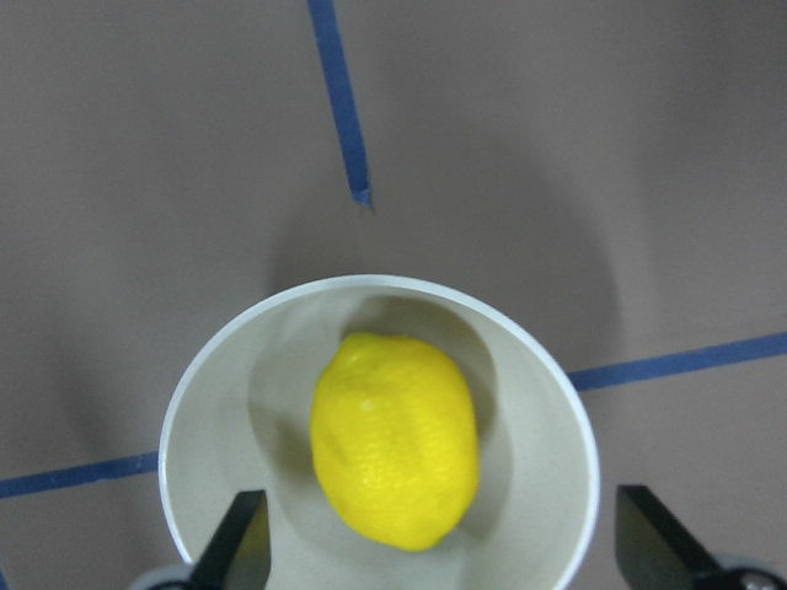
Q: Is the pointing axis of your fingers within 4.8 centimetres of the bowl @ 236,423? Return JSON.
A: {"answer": false}
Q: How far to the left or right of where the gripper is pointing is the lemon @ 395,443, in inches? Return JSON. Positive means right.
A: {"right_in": -0.5}
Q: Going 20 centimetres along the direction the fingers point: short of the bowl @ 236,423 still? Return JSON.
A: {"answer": false}
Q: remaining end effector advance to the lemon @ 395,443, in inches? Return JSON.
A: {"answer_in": 1.5}
